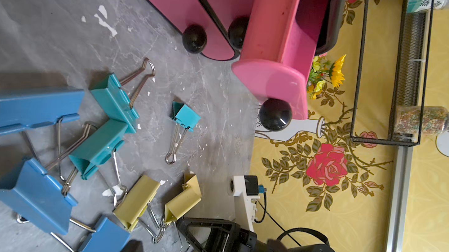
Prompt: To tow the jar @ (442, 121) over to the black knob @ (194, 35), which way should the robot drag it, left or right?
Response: left

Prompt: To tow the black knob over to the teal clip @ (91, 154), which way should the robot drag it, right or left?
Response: left

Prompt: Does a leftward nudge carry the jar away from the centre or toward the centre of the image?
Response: toward the centre

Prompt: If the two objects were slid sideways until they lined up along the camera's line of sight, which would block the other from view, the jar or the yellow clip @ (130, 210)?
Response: the yellow clip

